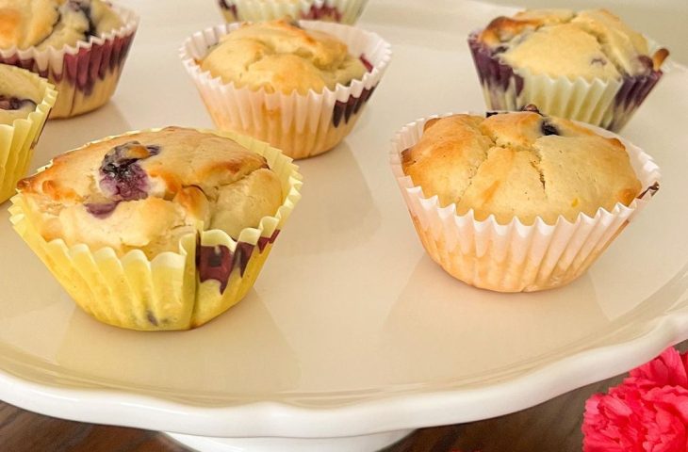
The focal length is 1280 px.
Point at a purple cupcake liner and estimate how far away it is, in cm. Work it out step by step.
Location: (514, 86)
Edge pixels: (478, 74), (642, 103)
Span in pixels = √((642 − 478)² + (103 − 74)²) = 167 px
Actual span ≈ 5.5 cm
Distance from the camera = focal length × actual span / span in pixels = 1280 × 5.5 / 167 = 42.2 cm
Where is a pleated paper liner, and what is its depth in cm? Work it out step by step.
Location: (166, 274)
Edge pixels: (64, 288), (287, 217)
Span in pixels = √((287 − 64)² + (288 − 217)²) = 234 px
Actual span ≈ 5.7 cm
Distance from the camera = focal length × actual span / span in pixels = 1280 × 5.7 / 234 = 31.2 cm
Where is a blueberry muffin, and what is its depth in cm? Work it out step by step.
Location: (156, 223)
Edge pixels: (23, 234), (286, 212)
Span in pixels = √((286 − 23)² + (234 − 212)²) = 264 px
Actual span ≈ 6.5 cm
Distance from the camera = focal length × actual span / span in pixels = 1280 × 6.5 / 264 = 31.5 cm
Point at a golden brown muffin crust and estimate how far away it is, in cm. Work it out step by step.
Location: (152, 191)
Edge pixels: (27, 201), (278, 180)
Span in pixels = √((278 − 27)² + (201 − 180)²) = 252 px
Actual span ≈ 6.3 cm
Distance from the camera = focal length × actual span / span in pixels = 1280 × 6.3 / 252 = 32.0 cm
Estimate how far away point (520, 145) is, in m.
0.35
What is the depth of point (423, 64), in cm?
48.1
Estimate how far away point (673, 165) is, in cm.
40.8
